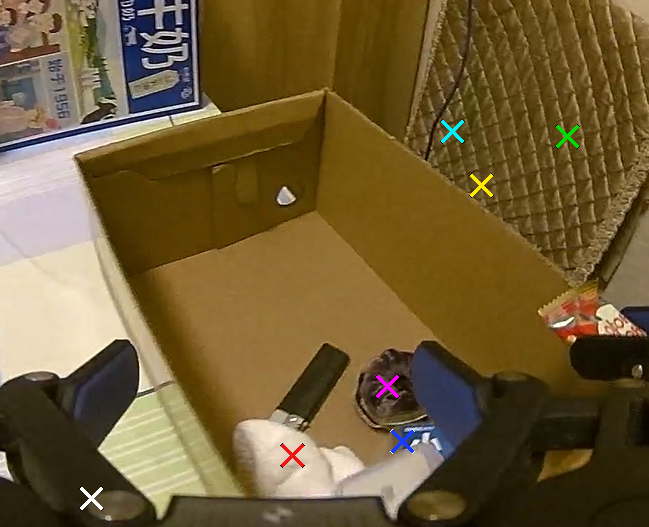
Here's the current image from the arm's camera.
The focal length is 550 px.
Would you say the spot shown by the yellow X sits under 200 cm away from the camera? yep
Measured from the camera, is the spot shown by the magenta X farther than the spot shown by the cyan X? nope
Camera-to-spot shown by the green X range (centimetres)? 68.8
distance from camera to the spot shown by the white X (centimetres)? 6.2
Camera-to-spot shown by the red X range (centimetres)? 30.2
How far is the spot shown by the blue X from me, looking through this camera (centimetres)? 33.4
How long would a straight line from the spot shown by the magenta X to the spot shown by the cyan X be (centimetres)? 60.6
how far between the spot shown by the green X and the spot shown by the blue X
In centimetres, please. 53.6
